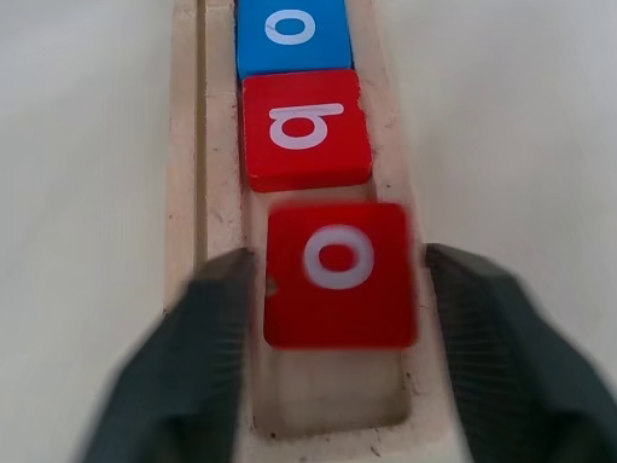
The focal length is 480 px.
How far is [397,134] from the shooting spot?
4.53 inches

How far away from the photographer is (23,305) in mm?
120

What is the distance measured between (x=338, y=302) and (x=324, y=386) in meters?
0.017

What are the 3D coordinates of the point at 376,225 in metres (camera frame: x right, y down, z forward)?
(0.014, -0.001, 0.102)

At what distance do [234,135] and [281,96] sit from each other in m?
0.015

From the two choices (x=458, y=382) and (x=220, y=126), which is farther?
(x=220, y=126)

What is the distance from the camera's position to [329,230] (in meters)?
0.102

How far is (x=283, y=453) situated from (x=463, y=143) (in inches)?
3.59

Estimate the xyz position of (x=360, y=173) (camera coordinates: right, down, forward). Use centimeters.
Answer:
(1.2, -1.3, 10.7)

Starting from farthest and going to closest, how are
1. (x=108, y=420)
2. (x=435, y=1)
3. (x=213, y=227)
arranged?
(x=435, y=1), (x=213, y=227), (x=108, y=420)

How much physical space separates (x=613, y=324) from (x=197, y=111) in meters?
0.114

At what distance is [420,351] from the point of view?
0.097 meters

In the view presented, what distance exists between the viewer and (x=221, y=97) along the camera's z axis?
0.120m

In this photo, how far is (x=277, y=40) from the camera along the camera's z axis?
12.1 cm

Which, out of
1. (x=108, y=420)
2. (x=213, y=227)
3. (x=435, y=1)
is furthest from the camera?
(x=435, y=1)

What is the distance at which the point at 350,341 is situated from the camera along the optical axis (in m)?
0.093

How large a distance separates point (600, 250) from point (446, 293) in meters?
0.058

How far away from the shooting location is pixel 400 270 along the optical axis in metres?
0.098

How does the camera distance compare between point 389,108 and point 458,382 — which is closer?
point 458,382

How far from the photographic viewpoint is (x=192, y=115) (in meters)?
0.118

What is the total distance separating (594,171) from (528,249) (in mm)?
31

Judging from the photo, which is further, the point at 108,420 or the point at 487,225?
the point at 487,225

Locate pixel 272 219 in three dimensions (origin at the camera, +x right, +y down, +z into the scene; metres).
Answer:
(-0.008, -0.003, 0.103)
